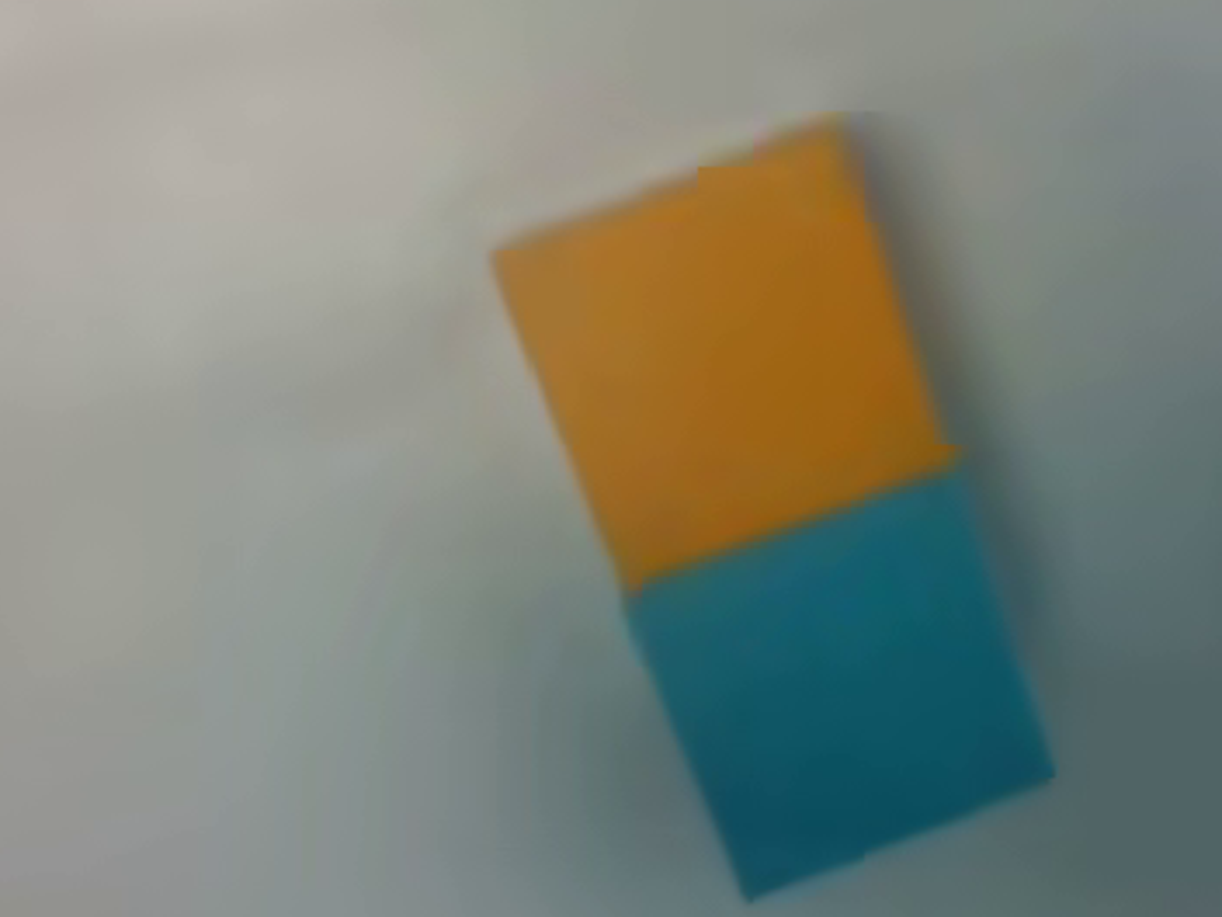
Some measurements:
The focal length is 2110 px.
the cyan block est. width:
1.6 in
